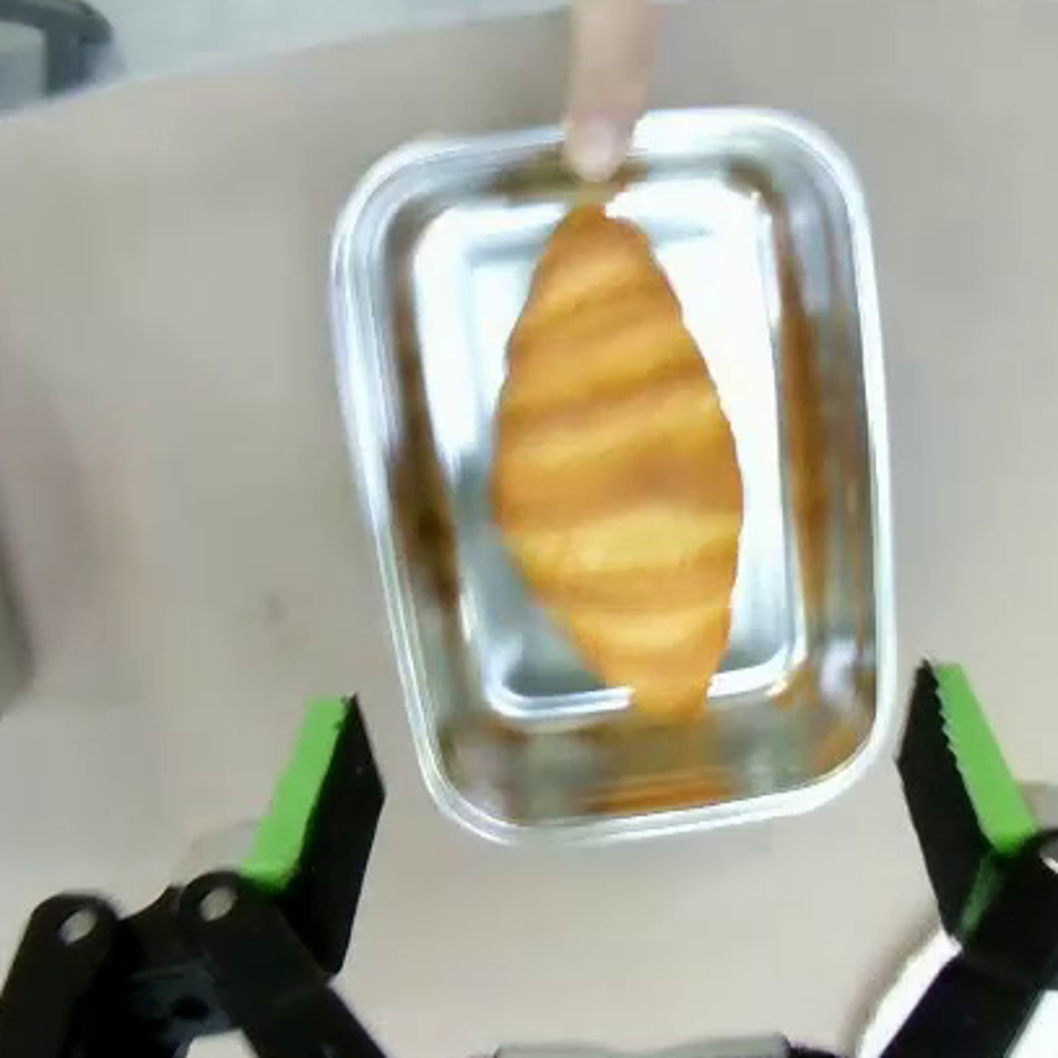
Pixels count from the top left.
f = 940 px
Query: In camera-relative terms, what left/right, up/down and forward/back movement carries the container at (747, 201) to the position of the bread at (619, 482)?
Result: left by 0.039 m, down by 0.080 m, back by 0.026 m
Query: I need to know whether the bread is narrow enough for fingers that open to 0.13 m. Is it? True or false?
Result: true
